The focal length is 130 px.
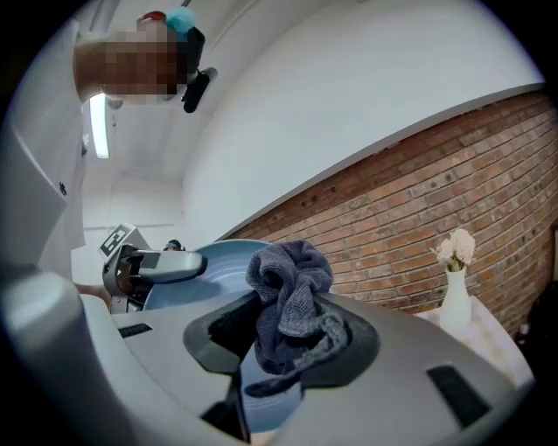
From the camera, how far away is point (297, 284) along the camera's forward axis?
92mm

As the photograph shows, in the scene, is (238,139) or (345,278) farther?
(238,139)

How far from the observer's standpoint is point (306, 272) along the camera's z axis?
0.10 m

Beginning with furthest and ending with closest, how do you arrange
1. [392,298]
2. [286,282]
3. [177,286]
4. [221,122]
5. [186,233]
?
[186,233]
[221,122]
[392,298]
[177,286]
[286,282]

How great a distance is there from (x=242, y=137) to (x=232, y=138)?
0.18 meters

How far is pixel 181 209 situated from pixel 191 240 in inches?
24.79

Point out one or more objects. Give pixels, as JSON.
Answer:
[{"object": "vase", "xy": [453, 300]}]

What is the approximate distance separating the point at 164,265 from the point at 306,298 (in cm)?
14.4

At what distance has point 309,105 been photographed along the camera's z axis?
602 mm

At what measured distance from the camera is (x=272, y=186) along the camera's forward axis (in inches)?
31.79

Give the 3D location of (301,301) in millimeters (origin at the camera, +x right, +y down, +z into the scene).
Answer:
(15, 53, 81)

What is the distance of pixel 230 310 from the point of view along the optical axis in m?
0.07

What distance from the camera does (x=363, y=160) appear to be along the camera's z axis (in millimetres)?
569

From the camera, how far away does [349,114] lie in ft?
1.56

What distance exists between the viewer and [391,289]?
489 millimetres

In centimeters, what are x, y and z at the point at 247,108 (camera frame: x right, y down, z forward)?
(-29.1, -104.5, 95.8)

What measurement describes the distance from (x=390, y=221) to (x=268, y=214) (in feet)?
2.65

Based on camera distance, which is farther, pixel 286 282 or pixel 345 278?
pixel 345 278
